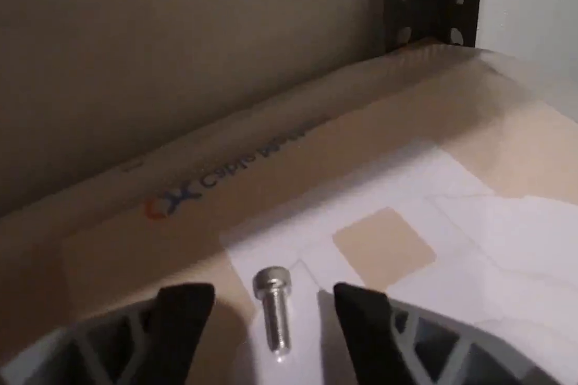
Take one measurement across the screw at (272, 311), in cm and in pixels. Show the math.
Actual size ≈ 2.4 cm
Endpoints: (272, 266), (272, 352)
Size in the image = 352 − 266 = 86 px
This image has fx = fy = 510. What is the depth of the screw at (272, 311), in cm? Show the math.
Distance = focal length × actual size / size in the image = 510 × 2.4 / 86 = 14.2 cm
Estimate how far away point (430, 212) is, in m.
0.153
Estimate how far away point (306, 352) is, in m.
0.127
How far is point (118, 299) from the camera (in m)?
0.148
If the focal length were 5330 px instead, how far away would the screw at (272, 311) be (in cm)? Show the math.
Distance = focal length × actual size / size in the image = 5330 × 2.4 / 86 = 148.7 cm
